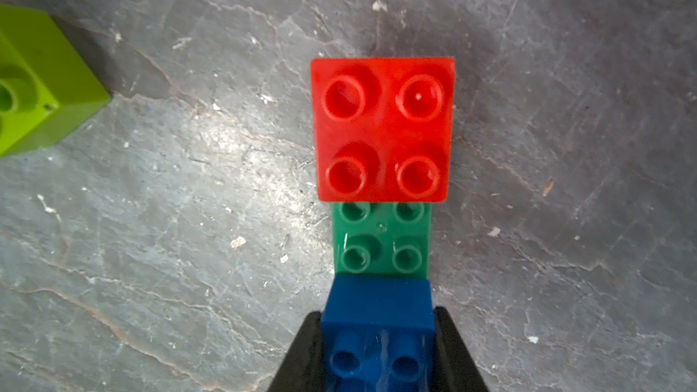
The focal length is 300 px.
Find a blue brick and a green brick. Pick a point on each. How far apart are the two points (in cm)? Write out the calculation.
Blue brick: pixel (379, 318), depth ≈ 8.6 cm
Green brick: pixel (379, 232), depth ≈ 9.5 cm
Offset across the image ≈ 2.1 cm
Depth offset = 9.5 - 8.6 = 0.9 cm
Straight-line distance = √(offset across the image² + depth offset²) = √(2.1² + 0.9²) = 2.3 cm
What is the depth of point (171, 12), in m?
0.100
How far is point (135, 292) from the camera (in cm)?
12.8
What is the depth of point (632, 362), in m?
0.135
